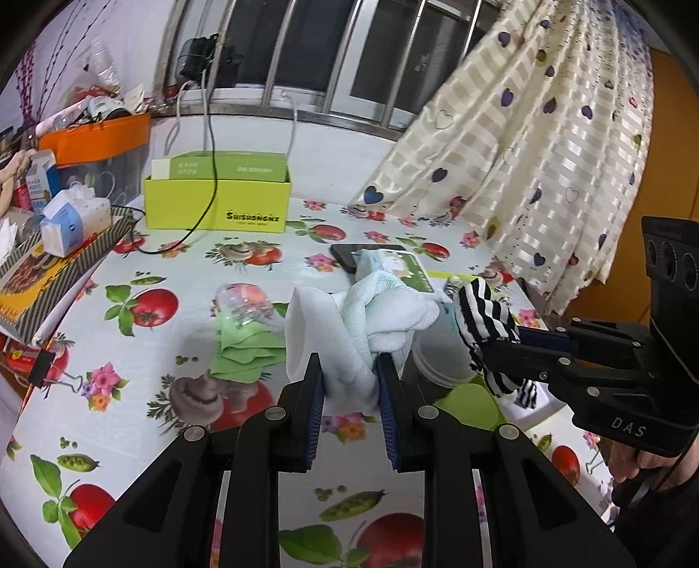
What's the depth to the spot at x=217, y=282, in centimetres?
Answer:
Around 32.5 centimetres.
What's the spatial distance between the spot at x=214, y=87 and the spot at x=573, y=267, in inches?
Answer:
Around 48.5 inches.
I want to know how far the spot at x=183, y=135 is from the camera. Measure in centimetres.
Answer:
Around 46.0 centimetres.
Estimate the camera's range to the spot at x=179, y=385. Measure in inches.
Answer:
Around 8.0 inches.
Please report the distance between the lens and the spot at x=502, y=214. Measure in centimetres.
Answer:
Around 65.0 centimetres.
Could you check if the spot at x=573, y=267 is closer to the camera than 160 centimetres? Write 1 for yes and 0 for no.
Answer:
1
